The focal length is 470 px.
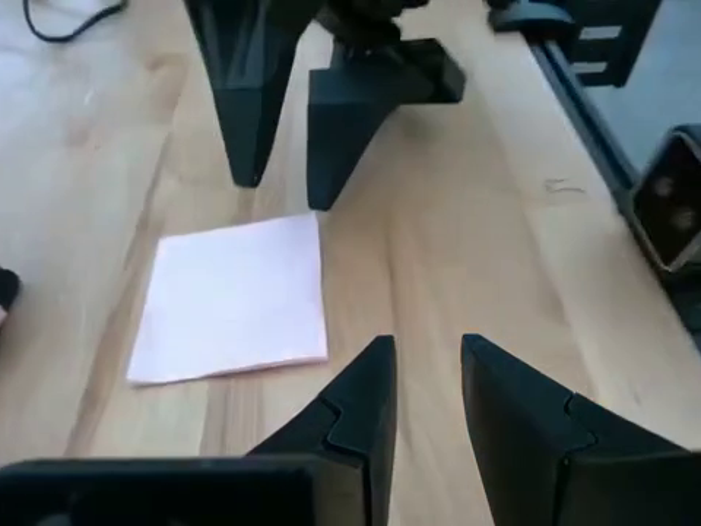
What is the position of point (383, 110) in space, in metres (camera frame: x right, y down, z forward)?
(0.016, -0.075, 0.231)

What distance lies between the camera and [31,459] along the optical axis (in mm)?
168

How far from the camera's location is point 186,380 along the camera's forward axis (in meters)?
0.18

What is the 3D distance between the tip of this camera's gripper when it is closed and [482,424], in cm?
2.6

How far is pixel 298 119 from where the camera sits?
0.927ft

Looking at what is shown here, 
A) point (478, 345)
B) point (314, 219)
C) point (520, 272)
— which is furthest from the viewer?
point (314, 219)

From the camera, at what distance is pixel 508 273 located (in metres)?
0.20

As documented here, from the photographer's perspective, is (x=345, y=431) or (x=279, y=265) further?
(x=279, y=265)

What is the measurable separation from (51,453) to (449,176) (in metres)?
0.20

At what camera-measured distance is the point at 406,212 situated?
0.23m

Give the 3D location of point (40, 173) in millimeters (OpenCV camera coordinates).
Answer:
(-170, -49, 269)

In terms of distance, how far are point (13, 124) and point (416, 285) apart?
272mm

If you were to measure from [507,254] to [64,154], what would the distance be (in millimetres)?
250

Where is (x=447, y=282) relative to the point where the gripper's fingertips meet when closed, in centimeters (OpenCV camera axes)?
(2.4, -1.2, 9.0)

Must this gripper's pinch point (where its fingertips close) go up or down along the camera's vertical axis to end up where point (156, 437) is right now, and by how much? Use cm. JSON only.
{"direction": "down", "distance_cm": 4.1}

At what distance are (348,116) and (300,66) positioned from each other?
0.11m

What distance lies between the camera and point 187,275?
21.4 centimetres

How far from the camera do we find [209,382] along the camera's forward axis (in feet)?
0.59

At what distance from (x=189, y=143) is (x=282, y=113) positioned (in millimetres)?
57

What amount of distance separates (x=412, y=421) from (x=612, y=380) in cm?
7.5

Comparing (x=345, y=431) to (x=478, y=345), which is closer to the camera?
(x=345, y=431)

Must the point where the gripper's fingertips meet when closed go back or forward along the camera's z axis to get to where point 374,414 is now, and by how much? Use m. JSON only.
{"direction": "back", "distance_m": 0.040}

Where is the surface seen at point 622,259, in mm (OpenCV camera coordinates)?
(119, -2, 198)

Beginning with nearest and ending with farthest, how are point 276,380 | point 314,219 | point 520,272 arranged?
point 276,380, point 520,272, point 314,219

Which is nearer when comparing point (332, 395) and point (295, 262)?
point (332, 395)

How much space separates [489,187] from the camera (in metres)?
0.23

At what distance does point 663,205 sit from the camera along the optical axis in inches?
7.10
